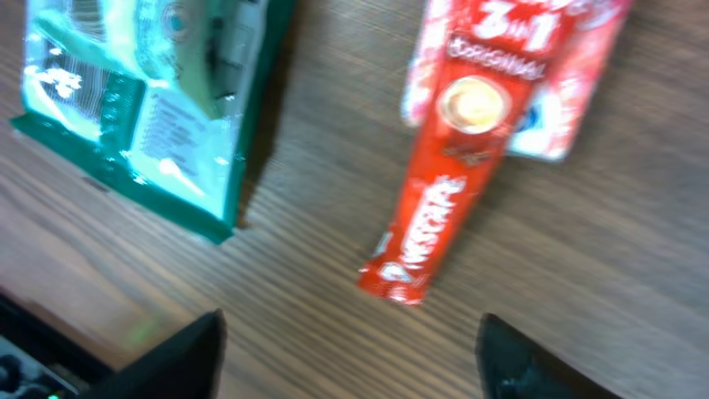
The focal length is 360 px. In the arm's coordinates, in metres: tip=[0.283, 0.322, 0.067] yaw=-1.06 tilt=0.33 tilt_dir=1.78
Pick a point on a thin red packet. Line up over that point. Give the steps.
Thin red packet: at (507, 38)
Spot straight below the gripper: (396, 238)
Error right in the picture ≈ 0.032 m
Error up in the picture ≈ 0.073 m
Picture right, in the arm's axes = (cos(yaw), sin(yaw)) = (cos(-1.06), sin(-1.06)) = (0.489, -0.872)
Picture up, in the arm's axes = (-sin(yaw), cos(yaw)) = (0.872, 0.489)
Move = error right · picture right + error up · picture up = 0.032 · (0.489, -0.872) + 0.073 · (0.872, 0.489) = (0.079, 0.008) m
Goal = tip + move = (0.283, 0.322) + (0.079, 0.008) = (0.362, 0.330) m
Distance to move = √(0.079² + 0.008²) = 0.079 m
Already lined up (within 0.02 m)? 0.079 ≥ 0.02, so no
